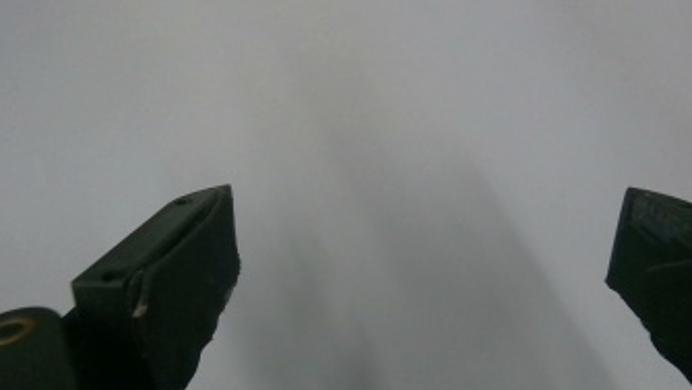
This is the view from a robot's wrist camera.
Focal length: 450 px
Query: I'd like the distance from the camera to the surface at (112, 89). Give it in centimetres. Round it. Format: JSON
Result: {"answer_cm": 20}
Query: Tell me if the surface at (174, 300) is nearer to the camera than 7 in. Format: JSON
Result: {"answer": true}
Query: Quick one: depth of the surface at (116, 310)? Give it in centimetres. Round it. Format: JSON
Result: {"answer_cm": 6}
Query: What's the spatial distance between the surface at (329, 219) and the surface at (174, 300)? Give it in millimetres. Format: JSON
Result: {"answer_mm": 124}
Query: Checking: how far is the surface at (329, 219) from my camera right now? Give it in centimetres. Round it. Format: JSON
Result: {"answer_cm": 19}
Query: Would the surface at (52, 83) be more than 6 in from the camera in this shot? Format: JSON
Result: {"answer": true}
